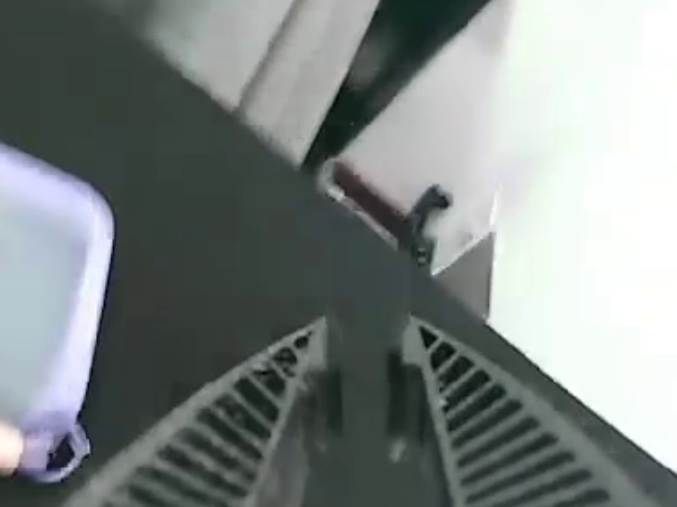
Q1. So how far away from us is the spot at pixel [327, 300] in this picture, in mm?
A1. The depth is 504 mm.

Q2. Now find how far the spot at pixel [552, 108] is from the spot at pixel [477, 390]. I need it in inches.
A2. Approximately 65.4 in.

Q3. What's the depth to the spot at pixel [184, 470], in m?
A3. Maybe 0.097 m.

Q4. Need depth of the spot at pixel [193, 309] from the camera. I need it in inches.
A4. Looks like 16.9 in.

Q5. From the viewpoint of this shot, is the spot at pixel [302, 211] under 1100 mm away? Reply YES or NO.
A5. YES.

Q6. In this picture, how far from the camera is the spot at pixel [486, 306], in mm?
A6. I'd say 1335 mm.

